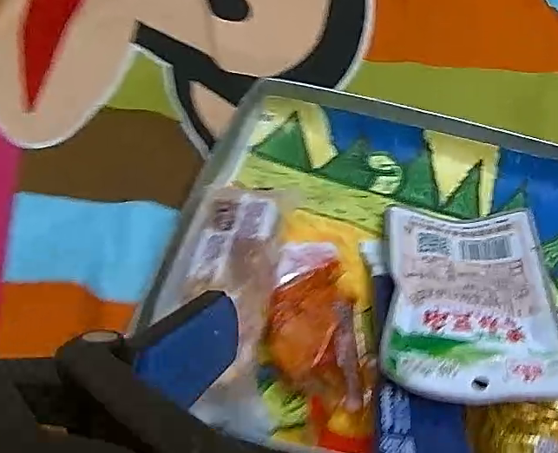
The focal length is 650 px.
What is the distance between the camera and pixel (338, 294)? Roughly 33.6 centimetres
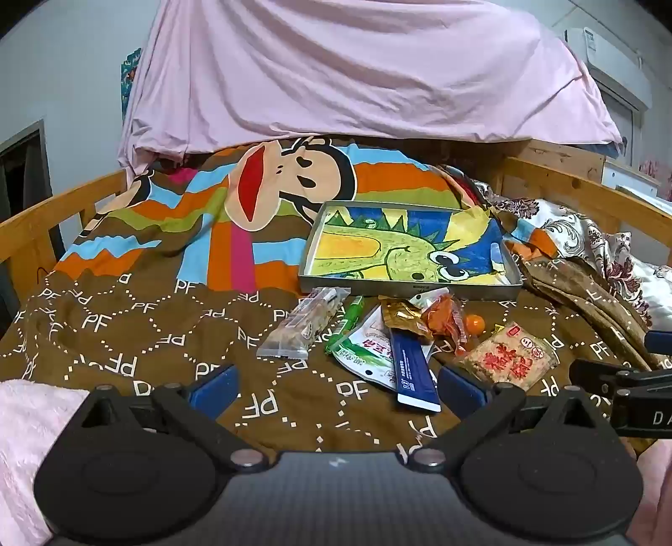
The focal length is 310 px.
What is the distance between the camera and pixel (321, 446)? Roughly 20.9 centimetres
